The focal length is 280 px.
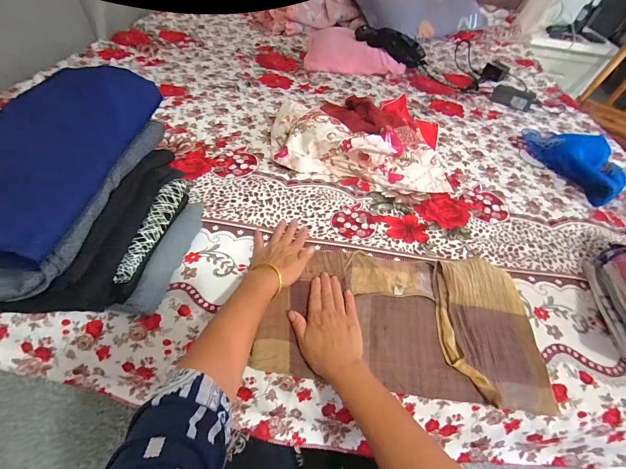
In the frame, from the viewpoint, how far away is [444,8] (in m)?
1.281

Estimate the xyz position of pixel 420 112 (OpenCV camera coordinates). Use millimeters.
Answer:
(335, -381, 885)

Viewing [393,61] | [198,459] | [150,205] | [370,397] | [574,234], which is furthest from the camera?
[393,61]

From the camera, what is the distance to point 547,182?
27.90 inches

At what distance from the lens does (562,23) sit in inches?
53.58

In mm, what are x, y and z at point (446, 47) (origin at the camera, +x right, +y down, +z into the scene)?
(569, -798, 1213)

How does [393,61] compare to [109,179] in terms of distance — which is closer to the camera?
[109,179]

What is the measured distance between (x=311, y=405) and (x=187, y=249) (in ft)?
1.039

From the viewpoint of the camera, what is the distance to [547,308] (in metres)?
0.468

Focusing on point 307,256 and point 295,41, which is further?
point 295,41

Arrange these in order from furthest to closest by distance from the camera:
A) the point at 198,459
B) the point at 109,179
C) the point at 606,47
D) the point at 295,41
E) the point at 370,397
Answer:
the point at 606,47, the point at 295,41, the point at 109,179, the point at 370,397, the point at 198,459

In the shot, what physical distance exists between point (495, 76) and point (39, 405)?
68.23 inches

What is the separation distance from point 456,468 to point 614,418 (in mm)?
289

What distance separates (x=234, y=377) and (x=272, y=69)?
988 mm

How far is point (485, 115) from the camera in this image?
90.1 centimetres

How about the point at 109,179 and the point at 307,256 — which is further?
the point at 307,256

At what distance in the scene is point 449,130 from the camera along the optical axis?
82.7 cm

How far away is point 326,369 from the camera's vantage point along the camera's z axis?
14.24 inches

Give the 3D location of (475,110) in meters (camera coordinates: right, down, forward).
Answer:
(0.521, -0.398, 0.913)

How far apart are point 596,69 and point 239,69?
161.6cm

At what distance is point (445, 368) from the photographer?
399mm

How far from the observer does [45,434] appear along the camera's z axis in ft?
2.281

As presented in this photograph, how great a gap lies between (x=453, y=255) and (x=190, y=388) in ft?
1.563
